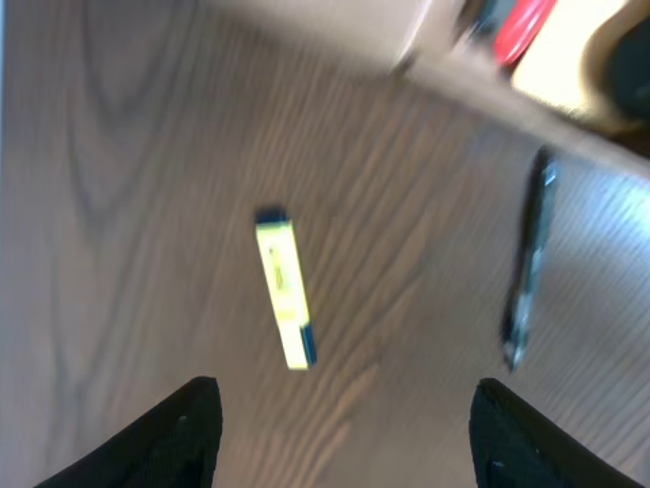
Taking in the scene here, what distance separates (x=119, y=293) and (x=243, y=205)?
0.14 metres

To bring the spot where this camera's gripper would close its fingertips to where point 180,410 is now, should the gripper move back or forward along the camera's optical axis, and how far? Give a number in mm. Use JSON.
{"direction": "back", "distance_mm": 18}

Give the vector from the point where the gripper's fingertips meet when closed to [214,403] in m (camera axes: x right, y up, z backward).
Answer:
(-0.027, -0.001, -0.001)

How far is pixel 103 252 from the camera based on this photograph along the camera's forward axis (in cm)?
36.5

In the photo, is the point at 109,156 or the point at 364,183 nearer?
the point at 364,183

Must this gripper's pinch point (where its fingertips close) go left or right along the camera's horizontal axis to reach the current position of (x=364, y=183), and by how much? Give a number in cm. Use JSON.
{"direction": "right", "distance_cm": 2.3}

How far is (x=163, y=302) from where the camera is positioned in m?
0.36

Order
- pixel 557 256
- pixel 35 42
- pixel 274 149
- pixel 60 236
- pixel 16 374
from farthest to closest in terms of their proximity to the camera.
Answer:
1. pixel 16 374
2. pixel 60 236
3. pixel 35 42
4. pixel 274 149
5. pixel 557 256

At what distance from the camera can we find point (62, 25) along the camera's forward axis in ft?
1.03

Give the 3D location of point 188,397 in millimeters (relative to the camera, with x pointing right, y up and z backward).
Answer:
(-25, -28, -82)

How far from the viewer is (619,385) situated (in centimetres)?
27.3

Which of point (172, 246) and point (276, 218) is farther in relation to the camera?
point (172, 246)

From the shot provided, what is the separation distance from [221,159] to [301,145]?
60 millimetres

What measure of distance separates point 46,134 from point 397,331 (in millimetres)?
306

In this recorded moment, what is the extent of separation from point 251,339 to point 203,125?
6.46 inches

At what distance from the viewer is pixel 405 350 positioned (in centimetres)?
31.1

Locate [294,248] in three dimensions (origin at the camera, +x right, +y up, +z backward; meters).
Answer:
(-0.021, -0.003, -0.303)

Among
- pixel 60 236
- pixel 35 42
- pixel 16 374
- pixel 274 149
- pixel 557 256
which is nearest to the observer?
pixel 557 256

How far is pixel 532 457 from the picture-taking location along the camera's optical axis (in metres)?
0.06

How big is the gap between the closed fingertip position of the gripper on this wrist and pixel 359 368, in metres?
0.24

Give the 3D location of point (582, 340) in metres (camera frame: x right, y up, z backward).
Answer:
(0.164, -0.062, -0.272)

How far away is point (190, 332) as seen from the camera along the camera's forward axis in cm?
36.4

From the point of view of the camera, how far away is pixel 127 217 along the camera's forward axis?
347 mm

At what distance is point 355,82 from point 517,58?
3.63 inches

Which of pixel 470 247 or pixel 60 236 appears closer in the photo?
pixel 470 247

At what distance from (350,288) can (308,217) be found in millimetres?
57

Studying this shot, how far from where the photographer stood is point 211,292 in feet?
1.13
